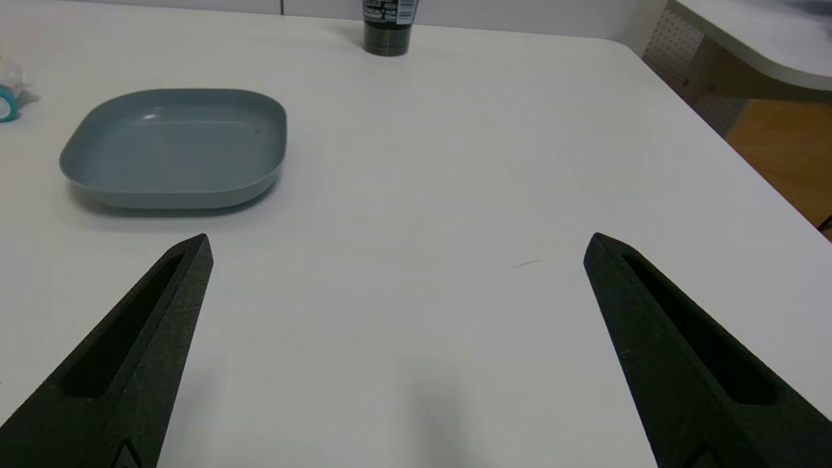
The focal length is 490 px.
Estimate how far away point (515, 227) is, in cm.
29.7
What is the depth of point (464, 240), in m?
0.286
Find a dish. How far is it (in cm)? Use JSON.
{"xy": [178, 147], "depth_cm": 33.7}
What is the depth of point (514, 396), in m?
0.211
